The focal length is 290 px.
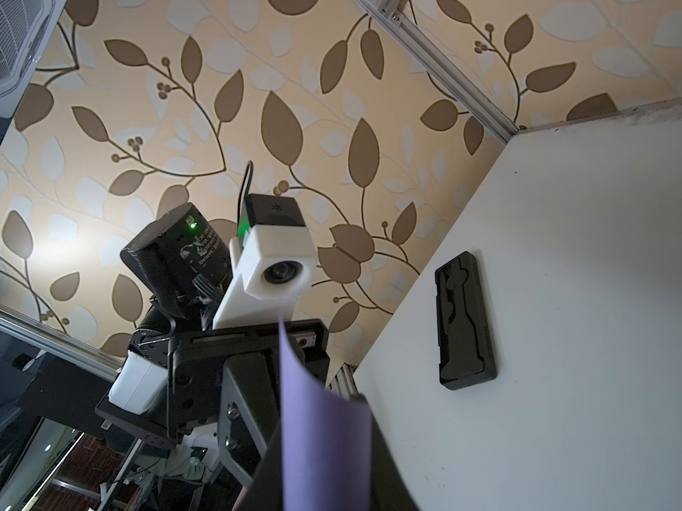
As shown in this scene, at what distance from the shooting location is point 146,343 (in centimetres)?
26.2

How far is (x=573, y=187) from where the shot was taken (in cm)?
51.1

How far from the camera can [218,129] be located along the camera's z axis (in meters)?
0.650

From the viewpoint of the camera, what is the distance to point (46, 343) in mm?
664

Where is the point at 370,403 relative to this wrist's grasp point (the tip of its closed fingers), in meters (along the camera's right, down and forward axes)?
(0.072, 0.275, 0.591)

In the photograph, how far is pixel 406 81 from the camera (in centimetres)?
71.0

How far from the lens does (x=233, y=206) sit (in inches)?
27.45

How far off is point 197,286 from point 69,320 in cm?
73.5

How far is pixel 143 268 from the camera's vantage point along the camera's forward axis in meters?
0.218

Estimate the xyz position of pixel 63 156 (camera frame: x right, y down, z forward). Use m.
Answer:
(-0.626, -0.208, 0.600)

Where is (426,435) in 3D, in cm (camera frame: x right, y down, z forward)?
(14.4, 29.0, 51.0)

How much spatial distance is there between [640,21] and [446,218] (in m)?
0.473

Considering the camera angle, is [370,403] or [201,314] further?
[370,403]

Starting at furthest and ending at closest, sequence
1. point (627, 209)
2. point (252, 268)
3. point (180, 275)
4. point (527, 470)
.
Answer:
point (627, 209) > point (527, 470) > point (180, 275) > point (252, 268)

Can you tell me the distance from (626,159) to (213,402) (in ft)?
2.031

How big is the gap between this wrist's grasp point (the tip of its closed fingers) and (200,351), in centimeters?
11.5

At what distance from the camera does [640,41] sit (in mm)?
416

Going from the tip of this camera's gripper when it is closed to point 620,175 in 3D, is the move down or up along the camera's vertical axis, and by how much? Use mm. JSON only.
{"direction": "up", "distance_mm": 161}

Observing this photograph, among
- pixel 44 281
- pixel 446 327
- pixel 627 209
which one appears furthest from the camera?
pixel 44 281

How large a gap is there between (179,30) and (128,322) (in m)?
0.661

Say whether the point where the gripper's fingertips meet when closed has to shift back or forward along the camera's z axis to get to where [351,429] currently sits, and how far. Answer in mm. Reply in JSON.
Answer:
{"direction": "back", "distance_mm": 23}

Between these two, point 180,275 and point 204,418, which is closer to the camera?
point 204,418

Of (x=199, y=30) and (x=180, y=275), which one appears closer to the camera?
(x=180, y=275)

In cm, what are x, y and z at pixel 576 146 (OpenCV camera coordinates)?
(42.7, -18.6, 54.7)

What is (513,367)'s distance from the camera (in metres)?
0.443

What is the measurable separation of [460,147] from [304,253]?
29.43 inches

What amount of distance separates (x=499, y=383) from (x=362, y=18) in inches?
29.35
